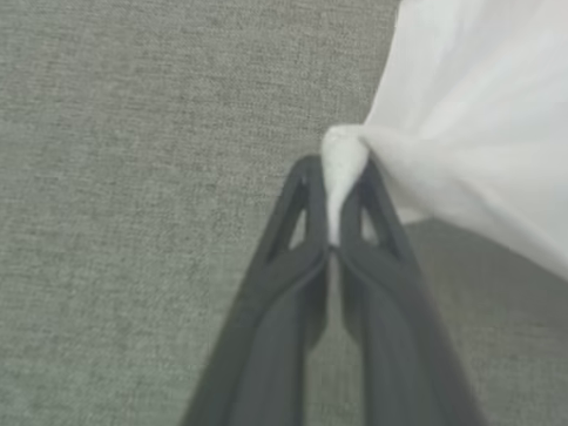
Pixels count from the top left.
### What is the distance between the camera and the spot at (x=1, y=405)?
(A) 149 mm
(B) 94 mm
(A)

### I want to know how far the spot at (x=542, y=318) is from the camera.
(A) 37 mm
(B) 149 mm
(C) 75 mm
(B)

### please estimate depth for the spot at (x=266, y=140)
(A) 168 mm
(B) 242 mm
(A)

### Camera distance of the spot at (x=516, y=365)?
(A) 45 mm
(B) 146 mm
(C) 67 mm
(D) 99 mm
(B)

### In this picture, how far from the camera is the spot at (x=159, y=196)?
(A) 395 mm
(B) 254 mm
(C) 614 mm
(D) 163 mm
(D)

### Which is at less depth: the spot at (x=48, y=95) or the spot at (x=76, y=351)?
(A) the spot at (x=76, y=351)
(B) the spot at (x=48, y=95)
(A)

